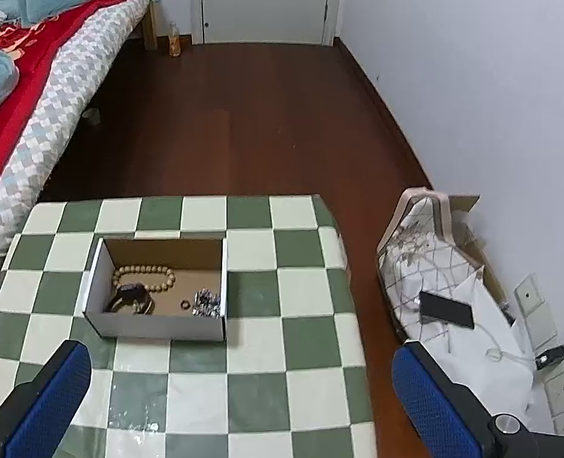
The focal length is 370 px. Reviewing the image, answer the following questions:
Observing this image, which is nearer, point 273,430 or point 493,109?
point 273,430

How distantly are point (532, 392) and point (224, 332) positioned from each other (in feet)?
2.621

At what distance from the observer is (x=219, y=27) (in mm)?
2154

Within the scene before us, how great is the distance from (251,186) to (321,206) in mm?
711

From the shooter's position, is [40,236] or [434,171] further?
[434,171]

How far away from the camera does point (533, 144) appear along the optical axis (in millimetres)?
771

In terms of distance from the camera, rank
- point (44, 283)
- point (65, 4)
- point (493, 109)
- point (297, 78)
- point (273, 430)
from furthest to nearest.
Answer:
point (297, 78)
point (65, 4)
point (493, 109)
point (44, 283)
point (273, 430)

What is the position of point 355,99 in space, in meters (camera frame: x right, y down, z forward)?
(0.399, -0.685, 1.864)

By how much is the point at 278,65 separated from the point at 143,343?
1.952m

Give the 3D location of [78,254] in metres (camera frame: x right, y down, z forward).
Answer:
(-0.334, 0.041, 0.548)

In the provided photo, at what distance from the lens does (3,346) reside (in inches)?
16.55

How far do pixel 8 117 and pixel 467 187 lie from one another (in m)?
1.347

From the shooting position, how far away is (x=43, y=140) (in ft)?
2.455

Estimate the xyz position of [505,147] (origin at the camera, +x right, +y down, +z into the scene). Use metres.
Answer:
(0.626, -0.226, 0.884)

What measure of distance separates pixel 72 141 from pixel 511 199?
169.4cm

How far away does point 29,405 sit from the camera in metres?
0.068

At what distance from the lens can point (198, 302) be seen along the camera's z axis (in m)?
0.511

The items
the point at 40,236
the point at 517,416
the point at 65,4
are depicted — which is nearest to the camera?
the point at 40,236

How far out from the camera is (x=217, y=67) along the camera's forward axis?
1.985 metres

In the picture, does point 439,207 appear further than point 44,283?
Yes

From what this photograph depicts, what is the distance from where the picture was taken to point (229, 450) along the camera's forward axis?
386 mm

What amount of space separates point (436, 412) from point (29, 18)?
2.145 meters

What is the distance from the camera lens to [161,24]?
81.16 inches
